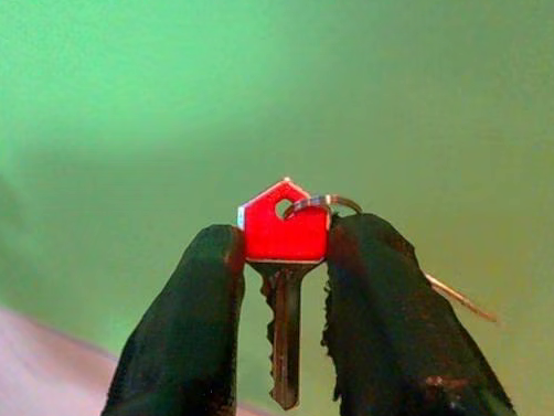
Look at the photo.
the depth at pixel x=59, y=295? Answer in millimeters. 268 mm
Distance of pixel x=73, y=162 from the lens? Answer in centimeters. 19.2 cm
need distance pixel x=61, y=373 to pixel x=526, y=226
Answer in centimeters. 34.6 cm
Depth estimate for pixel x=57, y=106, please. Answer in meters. 0.177 m
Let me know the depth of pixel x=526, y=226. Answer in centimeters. 12.4 cm
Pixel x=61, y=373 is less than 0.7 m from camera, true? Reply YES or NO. YES
